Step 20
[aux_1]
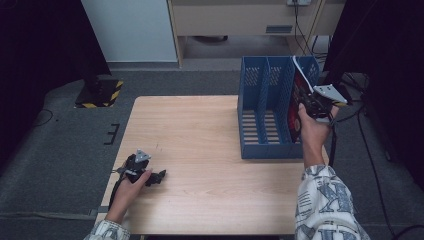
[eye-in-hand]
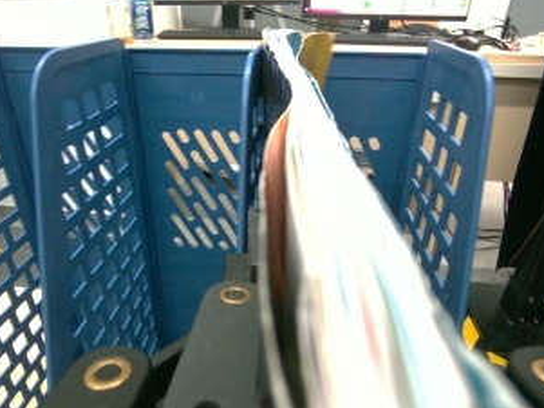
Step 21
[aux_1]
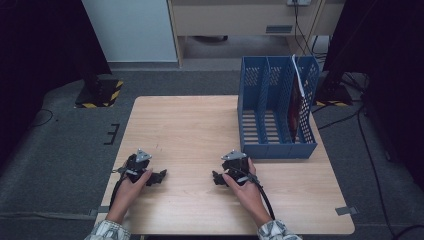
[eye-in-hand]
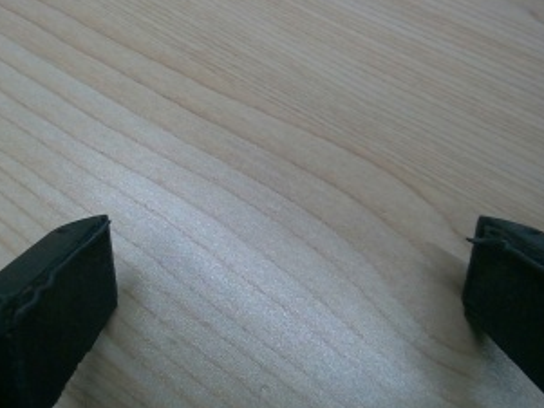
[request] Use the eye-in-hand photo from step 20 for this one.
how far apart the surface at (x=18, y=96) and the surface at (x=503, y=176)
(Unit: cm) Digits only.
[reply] 146.8
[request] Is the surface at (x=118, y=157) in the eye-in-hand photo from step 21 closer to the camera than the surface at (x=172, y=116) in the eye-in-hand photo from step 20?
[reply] yes
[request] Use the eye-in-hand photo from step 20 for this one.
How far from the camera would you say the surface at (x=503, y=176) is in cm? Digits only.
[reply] 136.1
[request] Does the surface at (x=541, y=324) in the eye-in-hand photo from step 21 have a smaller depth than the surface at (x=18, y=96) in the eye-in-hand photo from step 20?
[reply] yes
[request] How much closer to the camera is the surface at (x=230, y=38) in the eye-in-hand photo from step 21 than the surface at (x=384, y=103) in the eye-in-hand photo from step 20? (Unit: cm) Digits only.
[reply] 7.4
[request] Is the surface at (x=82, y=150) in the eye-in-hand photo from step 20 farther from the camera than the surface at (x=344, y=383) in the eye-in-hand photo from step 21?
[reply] yes
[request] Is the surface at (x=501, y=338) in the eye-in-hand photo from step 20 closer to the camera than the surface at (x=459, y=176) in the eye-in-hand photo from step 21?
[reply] no
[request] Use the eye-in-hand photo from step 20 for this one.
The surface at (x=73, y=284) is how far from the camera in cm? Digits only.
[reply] 18.2
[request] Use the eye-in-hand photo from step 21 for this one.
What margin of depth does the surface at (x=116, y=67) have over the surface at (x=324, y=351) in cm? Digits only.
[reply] 4.1
